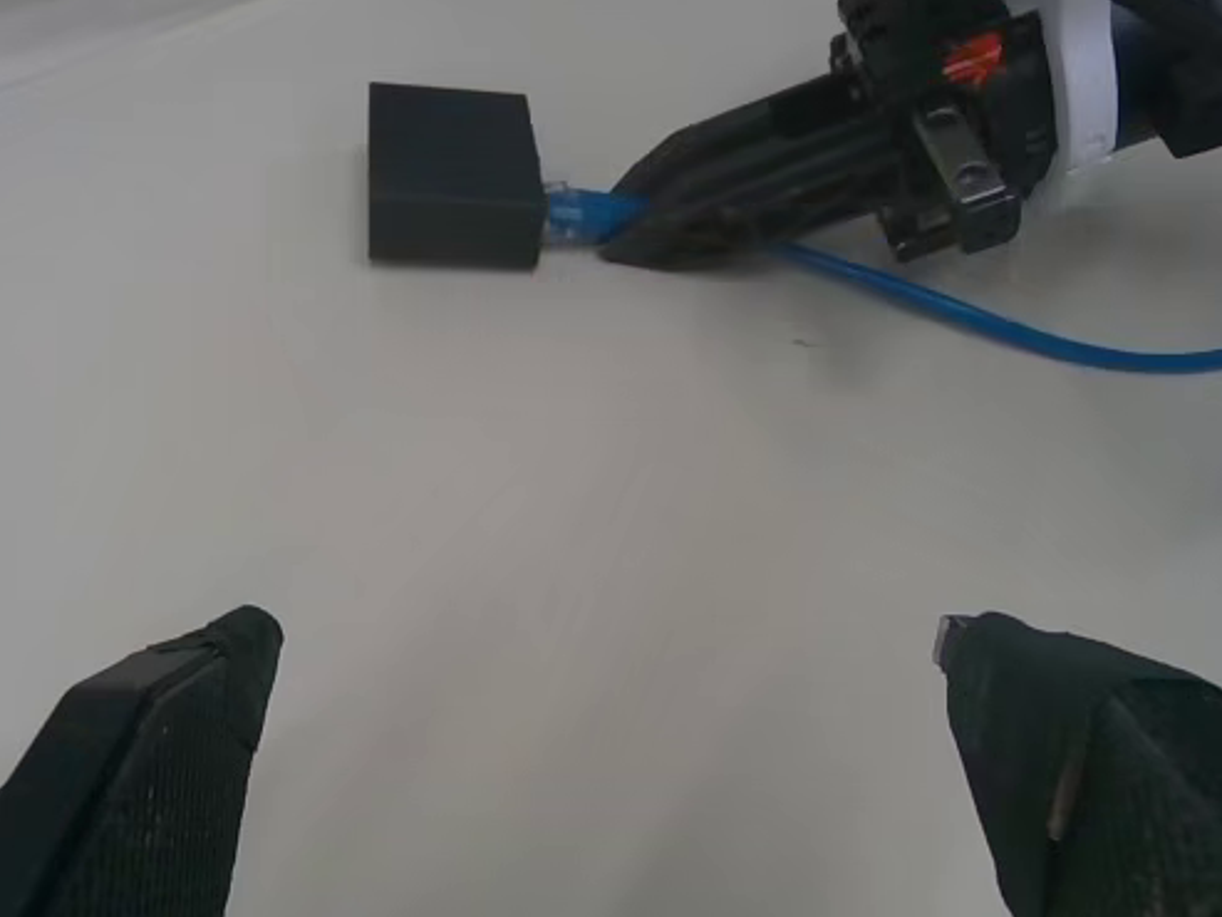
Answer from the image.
**Question:** Does a 7 centimeters opening suffice to grasp the small black box across its width?
(A) No
(B) Yes
**Answer:** (B) Yes

**Question:** How far does the camera sit from the small black box?
(A) 35.5 centimeters
(B) 24.5 centimeters
**Answer:** (B) 24.5 centimeters

